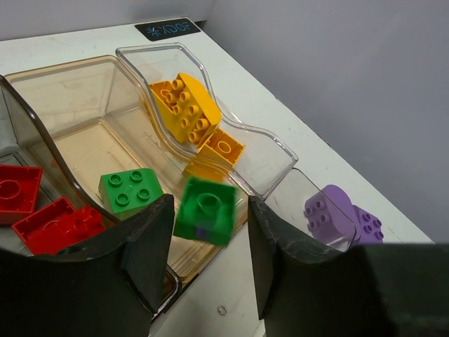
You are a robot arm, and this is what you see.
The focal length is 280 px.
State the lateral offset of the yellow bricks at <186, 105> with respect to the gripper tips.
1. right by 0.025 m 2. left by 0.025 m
2. left by 0.025 m
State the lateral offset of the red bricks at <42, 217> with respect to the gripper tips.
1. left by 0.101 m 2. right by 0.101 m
1. left by 0.101 m
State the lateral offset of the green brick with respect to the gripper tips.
left by 0.002 m
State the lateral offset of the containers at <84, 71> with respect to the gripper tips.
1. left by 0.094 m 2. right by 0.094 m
1. left by 0.094 m
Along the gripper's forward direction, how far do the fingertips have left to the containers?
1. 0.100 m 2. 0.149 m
1. 0.100 m
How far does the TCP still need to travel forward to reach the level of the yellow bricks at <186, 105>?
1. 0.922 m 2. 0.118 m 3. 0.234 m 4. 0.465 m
2. 0.118 m
